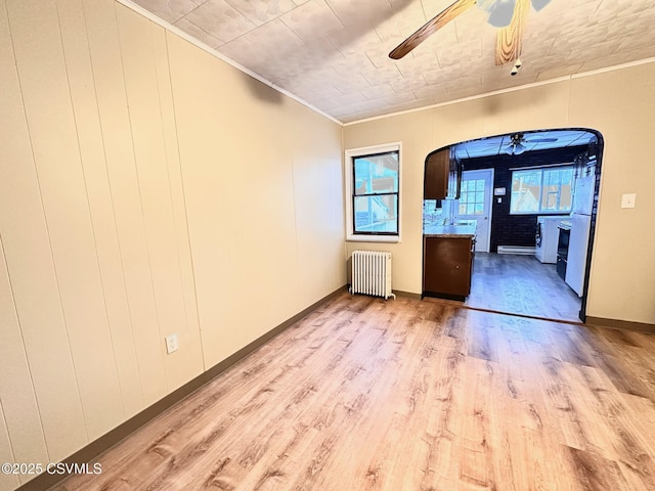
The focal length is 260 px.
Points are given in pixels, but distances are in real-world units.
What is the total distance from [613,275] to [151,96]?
4348mm

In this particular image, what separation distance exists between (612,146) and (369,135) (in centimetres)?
254

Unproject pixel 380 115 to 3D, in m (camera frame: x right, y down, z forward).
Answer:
(0.72, -1.78, 3.55)

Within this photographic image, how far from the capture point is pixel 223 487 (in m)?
1.28

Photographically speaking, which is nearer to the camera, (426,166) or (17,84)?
(17,84)

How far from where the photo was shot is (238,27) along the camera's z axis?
1757mm

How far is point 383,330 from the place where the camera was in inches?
112

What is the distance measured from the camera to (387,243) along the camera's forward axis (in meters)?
3.85

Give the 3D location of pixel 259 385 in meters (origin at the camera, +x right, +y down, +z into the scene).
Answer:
(-0.53, 1.09, 2.04)

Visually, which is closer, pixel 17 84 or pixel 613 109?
pixel 17 84

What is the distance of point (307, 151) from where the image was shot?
313 cm

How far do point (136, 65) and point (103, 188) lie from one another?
31.0 inches

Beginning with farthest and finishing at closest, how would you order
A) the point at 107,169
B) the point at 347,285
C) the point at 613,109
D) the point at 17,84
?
the point at 347,285, the point at 613,109, the point at 107,169, the point at 17,84

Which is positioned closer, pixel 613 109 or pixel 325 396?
pixel 325 396

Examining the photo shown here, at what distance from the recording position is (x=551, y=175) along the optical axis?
20.5 ft

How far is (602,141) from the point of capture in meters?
2.59

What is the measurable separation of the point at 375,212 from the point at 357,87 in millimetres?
1798

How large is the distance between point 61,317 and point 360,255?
10.3 feet

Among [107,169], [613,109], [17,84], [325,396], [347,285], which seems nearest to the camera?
[17,84]

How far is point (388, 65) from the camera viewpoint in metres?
2.29

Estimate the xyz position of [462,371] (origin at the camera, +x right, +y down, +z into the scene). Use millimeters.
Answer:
(1089, 1023, 2107)

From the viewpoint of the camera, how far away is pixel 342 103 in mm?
3117

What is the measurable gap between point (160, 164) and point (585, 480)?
9.56ft
